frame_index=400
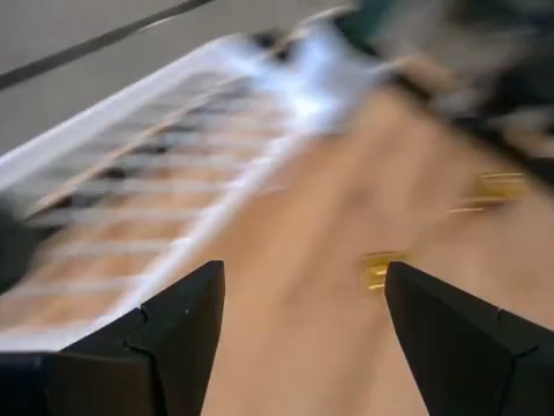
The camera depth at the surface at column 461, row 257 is 56.8 centimetres.
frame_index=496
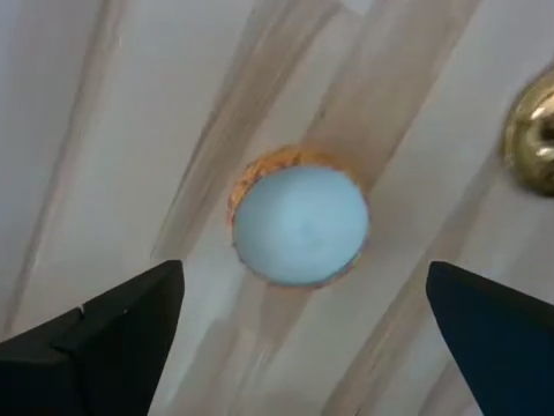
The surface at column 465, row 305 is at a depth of 8.9 centimetres.
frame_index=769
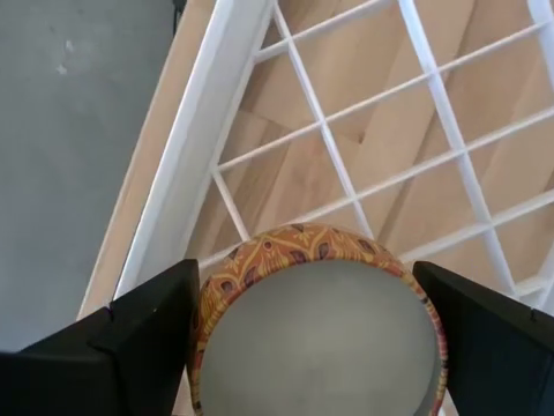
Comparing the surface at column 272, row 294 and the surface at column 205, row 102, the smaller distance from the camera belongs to the surface at column 272, row 294.
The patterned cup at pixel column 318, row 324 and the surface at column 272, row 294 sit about 1.1 centimetres from each other.
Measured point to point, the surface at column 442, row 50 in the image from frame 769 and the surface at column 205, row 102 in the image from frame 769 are 15.5 centimetres apart.
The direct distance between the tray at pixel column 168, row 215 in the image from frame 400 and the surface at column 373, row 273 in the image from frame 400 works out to 26.8 centimetres.
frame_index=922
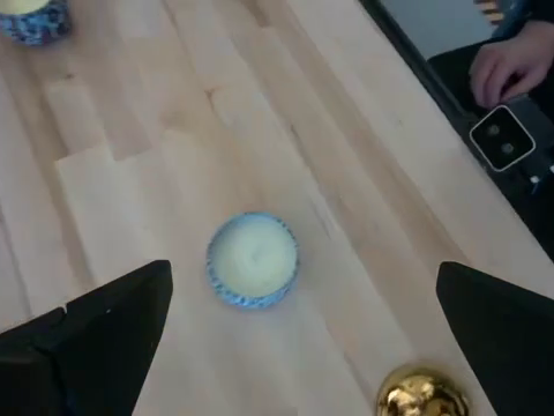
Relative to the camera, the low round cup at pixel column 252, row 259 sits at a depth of 24.7 centimetres.
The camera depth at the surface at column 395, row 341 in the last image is 26.4 centimetres.
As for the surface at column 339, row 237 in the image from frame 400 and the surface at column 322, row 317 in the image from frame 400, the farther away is the surface at column 339, row 237 in the image from frame 400.
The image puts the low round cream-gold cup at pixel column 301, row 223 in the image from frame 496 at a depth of 15.9 centimetres.
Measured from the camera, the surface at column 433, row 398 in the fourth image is 24.4 centimetres away.
